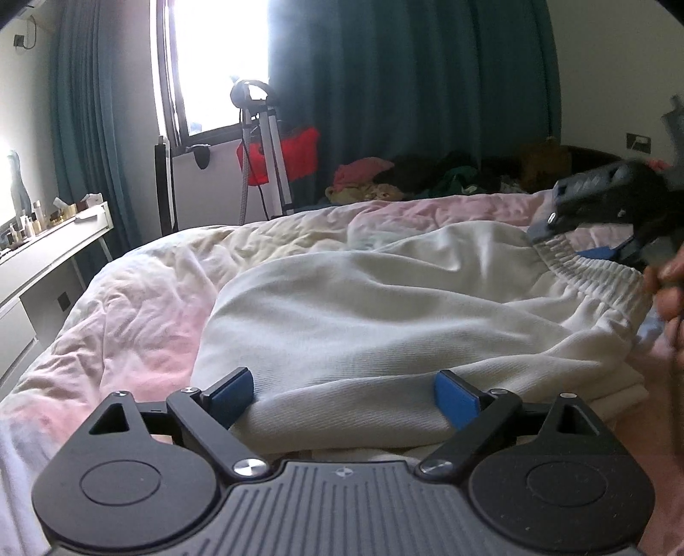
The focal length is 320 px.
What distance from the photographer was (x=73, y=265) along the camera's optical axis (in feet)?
4.567

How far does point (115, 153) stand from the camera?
1.326m

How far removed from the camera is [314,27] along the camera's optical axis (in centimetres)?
118.2

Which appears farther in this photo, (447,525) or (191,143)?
(191,143)

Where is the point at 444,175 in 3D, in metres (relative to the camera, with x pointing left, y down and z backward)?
(-0.441, -0.542, -1.298)

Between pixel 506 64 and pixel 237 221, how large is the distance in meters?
1.858

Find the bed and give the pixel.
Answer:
(128,308)

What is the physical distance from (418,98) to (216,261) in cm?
147.8

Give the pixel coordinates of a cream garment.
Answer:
[384,308]

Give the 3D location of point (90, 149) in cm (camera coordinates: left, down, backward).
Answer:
(146.2, -85.4, -124.9)

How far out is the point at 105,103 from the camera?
116.3 centimetres

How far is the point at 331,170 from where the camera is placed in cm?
156.2

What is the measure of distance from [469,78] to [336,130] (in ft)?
2.698

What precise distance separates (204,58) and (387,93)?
106.9 centimetres

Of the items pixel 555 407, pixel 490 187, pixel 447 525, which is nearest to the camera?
pixel 447 525

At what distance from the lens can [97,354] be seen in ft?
0.995

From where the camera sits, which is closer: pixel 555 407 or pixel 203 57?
pixel 555 407

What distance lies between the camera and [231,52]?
1.307 meters

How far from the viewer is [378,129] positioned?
4.920 ft
